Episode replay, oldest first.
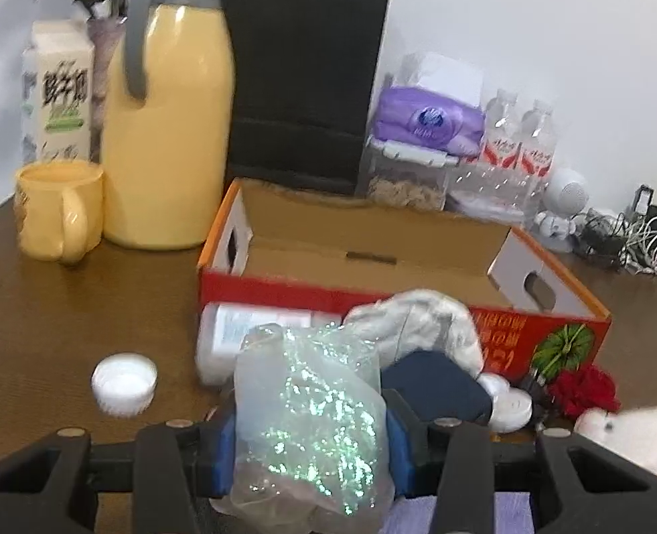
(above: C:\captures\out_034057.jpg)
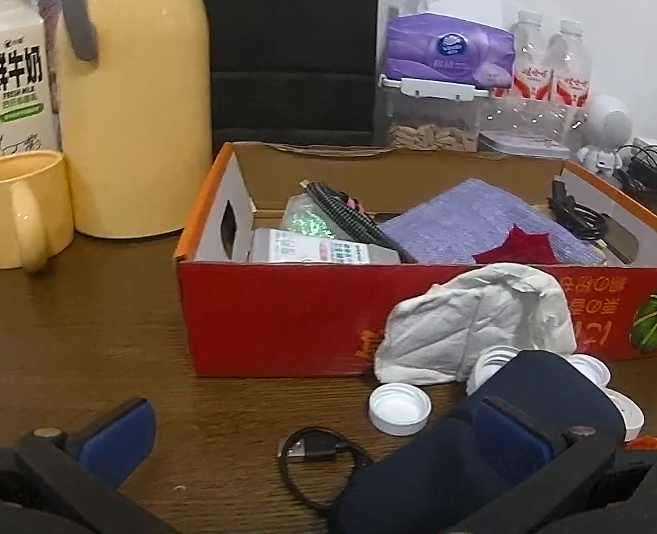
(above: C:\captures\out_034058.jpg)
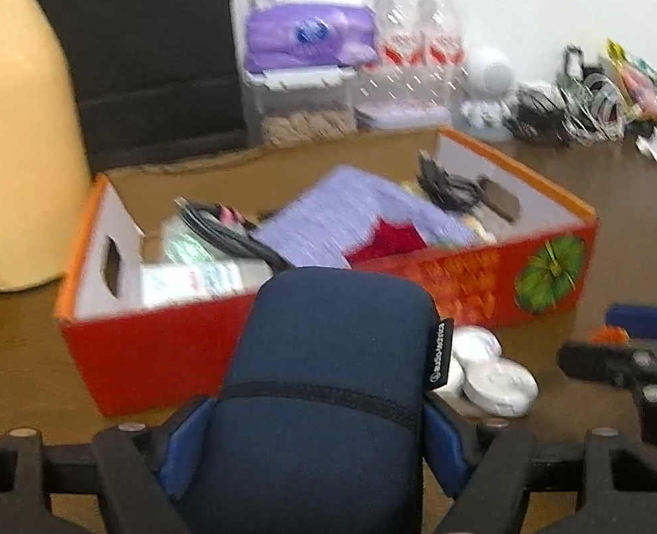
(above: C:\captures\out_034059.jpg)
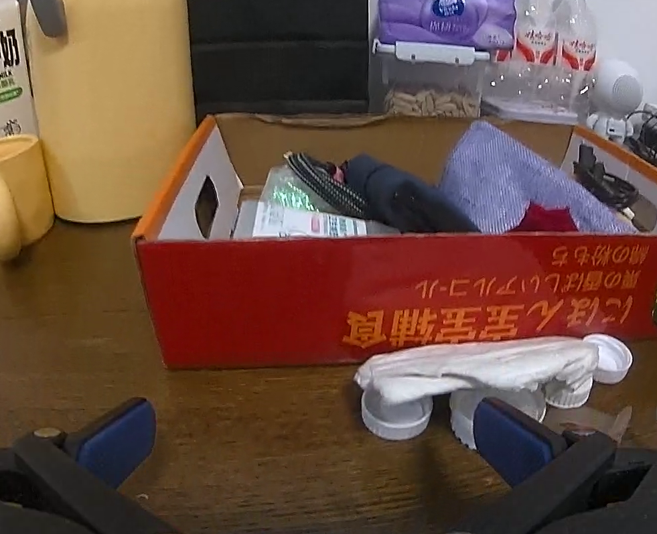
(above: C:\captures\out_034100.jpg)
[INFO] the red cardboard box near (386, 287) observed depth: 20.9 centimeters
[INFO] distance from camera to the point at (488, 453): 12.4 centimeters
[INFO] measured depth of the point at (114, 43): 31.5 centimeters
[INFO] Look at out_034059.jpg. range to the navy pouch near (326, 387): 12.9 centimeters
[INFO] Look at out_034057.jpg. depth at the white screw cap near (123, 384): 28.4 centimeters
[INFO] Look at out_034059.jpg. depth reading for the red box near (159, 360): 24.2 centimeters
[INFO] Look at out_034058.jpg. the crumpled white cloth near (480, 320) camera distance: 23.0 centimeters
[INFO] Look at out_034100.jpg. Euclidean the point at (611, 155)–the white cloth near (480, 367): 29.0 centimeters
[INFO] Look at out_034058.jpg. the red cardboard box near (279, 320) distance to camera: 23.8 centimeters
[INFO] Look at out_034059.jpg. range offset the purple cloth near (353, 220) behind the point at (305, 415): 22.9 centimeters
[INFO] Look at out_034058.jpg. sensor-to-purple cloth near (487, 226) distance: 33.2 centimeters
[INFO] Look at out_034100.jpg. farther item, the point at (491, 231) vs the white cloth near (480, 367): The point at (491, 231)
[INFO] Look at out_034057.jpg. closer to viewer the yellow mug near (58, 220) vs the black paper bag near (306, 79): The yellow mug
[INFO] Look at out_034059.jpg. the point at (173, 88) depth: 48.3 centimeters
